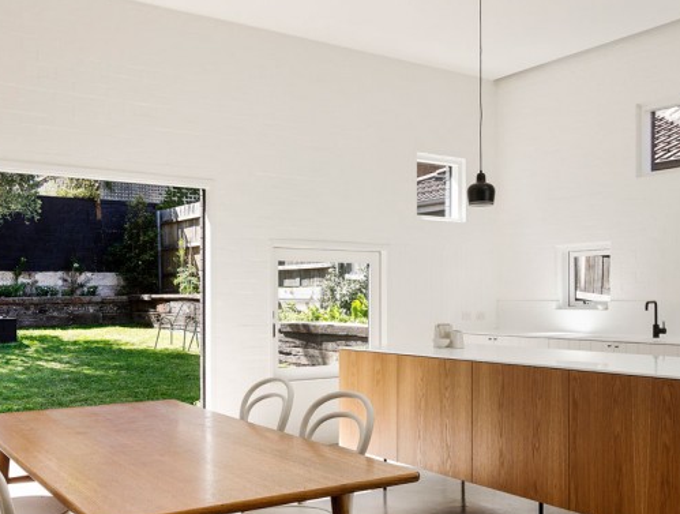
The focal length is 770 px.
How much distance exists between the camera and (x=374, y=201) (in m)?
6.66

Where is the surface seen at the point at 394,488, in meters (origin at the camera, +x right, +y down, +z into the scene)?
(0.34, 1.47, 4.78)

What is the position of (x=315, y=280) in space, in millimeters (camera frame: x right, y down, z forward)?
(-204, 196, 6366)

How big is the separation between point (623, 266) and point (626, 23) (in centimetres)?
190

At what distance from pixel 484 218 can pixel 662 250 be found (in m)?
1.80

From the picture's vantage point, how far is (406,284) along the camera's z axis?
269 inches

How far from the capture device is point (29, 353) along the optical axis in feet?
29.2

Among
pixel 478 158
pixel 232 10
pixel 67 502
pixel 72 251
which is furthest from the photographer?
pixel 72 251

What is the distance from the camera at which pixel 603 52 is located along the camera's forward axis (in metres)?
6.66

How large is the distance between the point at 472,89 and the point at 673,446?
16.3 feet

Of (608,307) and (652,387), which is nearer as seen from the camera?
(652,387)

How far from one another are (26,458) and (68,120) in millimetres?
3367

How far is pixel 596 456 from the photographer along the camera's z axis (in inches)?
132

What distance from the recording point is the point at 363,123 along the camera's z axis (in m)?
6.64

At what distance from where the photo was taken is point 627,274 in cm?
635

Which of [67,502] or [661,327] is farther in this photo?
[661,327]

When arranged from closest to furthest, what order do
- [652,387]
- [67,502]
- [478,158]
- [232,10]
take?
[67,502] < [652,387] < [232,10] < [478,158]

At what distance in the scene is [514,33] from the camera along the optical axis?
6.20 m

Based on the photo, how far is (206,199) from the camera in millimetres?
5782

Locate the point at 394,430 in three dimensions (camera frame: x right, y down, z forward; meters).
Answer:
(0.34, 1.07, 4.67)

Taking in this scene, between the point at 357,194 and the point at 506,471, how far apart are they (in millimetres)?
3238

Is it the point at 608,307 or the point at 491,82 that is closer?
the point at 608,307

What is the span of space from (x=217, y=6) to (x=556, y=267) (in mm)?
3669
